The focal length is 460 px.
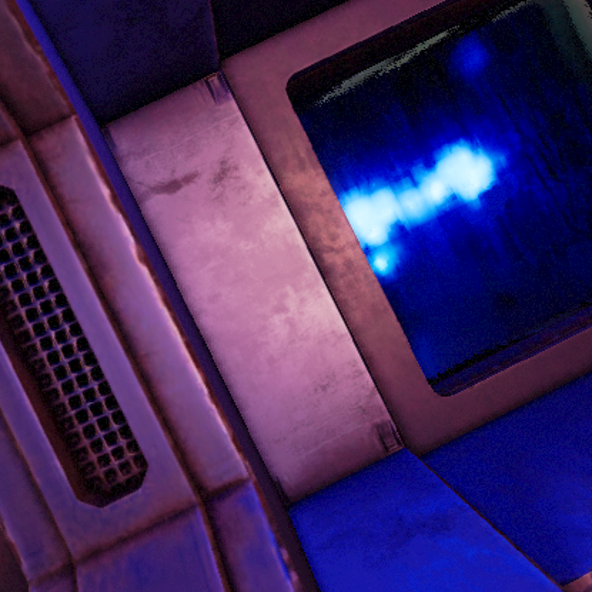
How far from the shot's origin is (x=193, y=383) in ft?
2.35

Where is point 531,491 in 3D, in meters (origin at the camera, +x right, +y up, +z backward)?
(0.57, -0.49, -1.18)

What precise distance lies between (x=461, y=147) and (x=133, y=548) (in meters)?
1.66

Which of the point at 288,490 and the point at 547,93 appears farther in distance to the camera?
the point at 547,93

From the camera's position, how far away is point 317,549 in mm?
1060

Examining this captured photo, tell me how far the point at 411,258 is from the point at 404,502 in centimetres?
87

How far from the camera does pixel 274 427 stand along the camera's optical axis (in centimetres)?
127

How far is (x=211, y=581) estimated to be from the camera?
0.60 meters

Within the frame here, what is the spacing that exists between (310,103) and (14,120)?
46.7 inches

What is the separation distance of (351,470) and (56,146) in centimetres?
108

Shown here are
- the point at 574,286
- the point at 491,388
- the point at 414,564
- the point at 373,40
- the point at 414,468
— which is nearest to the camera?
the point at 414,564

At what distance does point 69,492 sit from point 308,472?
0.76 metres

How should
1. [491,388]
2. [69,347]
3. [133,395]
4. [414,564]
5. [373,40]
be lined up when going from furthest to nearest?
[373,40] → [491,388] → [414,564] → [69,347] → [133,395]

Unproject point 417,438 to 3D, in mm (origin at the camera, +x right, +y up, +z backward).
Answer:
(369, -455, -1453)

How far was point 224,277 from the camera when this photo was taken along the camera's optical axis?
4.26 feet

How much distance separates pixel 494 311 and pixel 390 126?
754mm

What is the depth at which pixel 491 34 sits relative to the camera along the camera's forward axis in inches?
72.4

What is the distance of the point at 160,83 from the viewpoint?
1.29 metres

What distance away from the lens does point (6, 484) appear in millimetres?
654

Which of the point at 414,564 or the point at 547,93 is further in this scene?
the point at 547,93

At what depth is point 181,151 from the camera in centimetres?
132

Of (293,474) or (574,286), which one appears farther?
(574,286)

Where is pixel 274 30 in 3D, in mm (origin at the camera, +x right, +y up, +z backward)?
(-81, 815, -1513)
